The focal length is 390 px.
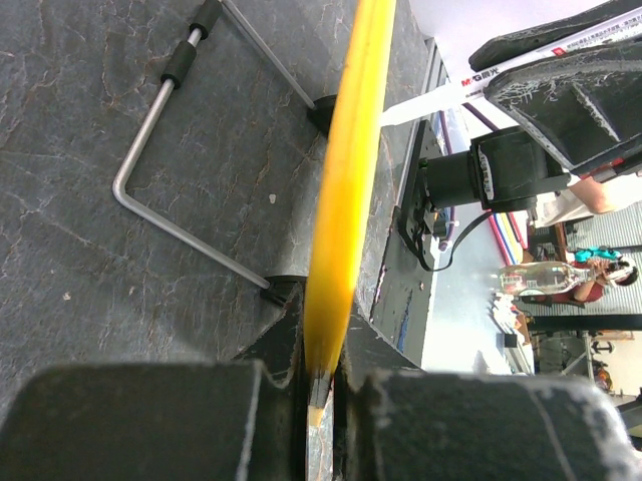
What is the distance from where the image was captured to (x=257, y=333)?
234 mm

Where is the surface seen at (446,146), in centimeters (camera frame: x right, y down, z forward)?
(18.3, -14.5, 60.2)

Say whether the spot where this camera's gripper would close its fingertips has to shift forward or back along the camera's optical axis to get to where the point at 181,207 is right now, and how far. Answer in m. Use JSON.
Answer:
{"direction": "forward", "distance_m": 0.051}

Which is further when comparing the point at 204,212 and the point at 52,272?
the point at 204,212

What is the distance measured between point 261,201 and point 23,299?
0.138 m

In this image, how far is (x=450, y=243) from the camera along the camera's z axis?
21.93 inches

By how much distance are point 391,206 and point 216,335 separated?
0.262 metres

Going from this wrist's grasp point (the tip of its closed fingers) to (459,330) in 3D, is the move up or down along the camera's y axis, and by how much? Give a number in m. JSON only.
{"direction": "down", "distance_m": 0.107}

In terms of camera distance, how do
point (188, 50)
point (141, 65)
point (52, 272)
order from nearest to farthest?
point (52, 272) → point (141, 65) → point (188, 50)

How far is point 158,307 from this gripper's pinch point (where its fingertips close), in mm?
84

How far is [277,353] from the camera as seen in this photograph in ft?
0.284

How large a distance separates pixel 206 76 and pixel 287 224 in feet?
0.342

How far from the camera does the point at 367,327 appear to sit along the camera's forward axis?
0.106 metres

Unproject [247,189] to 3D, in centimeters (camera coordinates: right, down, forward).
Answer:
(-4.9, -3.2, 24.2)

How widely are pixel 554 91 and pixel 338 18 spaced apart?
27.5cm

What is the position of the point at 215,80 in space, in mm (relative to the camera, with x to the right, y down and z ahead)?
(-66, -95, 231)

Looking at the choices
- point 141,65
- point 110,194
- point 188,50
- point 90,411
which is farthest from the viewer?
point 188,50

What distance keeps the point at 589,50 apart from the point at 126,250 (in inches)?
8.13

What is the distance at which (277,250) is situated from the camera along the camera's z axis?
25.8cm

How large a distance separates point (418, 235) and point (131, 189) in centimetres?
32.7

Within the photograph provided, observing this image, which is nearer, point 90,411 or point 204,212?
point 90,411

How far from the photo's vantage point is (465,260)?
63.4cm

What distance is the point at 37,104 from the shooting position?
0.496 feet

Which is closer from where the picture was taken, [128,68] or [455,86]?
[455,86]

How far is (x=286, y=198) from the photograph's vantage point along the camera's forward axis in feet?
0.895

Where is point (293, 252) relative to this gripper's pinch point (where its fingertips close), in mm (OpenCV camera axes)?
(-21, -12, 123)

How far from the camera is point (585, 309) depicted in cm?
334.2
